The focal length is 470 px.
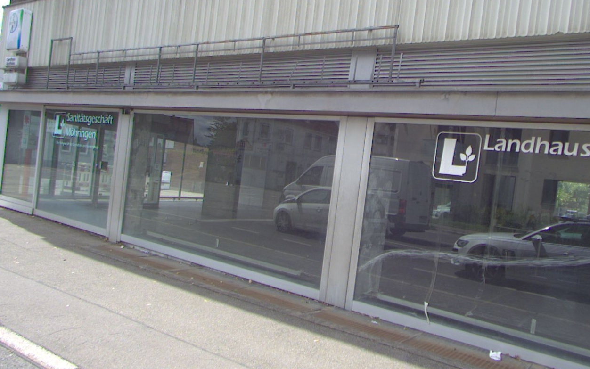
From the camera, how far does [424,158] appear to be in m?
17.5

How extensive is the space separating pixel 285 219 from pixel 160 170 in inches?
161

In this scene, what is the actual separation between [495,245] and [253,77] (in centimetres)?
635

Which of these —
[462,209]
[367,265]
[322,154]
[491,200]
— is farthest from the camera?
[462,209]

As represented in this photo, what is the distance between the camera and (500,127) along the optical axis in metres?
4.54

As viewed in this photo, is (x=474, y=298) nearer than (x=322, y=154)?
Yes

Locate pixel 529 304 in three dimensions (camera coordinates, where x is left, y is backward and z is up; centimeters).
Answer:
(-340, -634, -167)

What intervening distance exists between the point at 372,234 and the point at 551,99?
2581 mm

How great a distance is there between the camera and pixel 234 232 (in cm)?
1080

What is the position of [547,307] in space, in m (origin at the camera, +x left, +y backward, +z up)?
(-3.66, -6.31, -1.71)

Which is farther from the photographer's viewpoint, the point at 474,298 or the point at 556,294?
the point at 556,294

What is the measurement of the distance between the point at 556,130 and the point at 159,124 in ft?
38.0

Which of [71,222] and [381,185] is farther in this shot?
[71,222]

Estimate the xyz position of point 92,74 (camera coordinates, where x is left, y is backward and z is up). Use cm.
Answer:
(381, -950, 201)

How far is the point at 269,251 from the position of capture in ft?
28.5

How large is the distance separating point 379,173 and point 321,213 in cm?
683

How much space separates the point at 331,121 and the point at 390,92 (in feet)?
3.48

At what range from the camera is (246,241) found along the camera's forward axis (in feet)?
31.5

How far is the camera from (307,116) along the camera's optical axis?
608 cm

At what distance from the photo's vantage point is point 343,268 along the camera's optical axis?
5605 millimetres

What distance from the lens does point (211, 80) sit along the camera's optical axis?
7313 mm

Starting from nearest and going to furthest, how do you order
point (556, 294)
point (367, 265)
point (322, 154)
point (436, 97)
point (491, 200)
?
point (436, 97), point (367, 265), point (556, 294), point (491, 200), point (322, 154)

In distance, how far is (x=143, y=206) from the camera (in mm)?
8944
